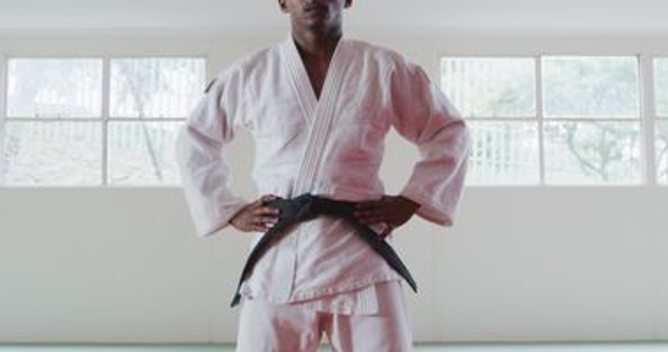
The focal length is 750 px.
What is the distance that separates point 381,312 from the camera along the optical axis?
1511 millimetres

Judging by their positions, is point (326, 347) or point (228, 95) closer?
point (228, 95)

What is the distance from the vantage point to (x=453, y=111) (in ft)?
5.74

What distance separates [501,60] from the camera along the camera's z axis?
23.2 feet

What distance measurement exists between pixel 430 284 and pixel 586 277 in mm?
1413

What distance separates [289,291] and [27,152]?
601 cm

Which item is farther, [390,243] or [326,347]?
[326,347]

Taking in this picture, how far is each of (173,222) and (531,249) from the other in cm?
324

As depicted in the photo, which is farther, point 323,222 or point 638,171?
point 638,171

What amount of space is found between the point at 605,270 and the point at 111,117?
4.70 metres

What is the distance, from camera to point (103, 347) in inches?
255

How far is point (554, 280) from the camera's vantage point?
6.89m

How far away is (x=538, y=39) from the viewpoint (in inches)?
277

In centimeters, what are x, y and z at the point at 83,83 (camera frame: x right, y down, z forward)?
(-233, -86, 691)

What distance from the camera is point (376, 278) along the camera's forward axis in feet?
5.02

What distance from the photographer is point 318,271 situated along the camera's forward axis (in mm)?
1532

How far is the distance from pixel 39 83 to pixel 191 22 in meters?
1.59

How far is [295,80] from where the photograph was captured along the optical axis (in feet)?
5.45

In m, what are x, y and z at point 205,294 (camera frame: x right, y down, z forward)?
(-1.15, 1.06, 6.74)

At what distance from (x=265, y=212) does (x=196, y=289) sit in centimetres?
534

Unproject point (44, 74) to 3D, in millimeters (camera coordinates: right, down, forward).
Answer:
(-2697, -945, 6926)
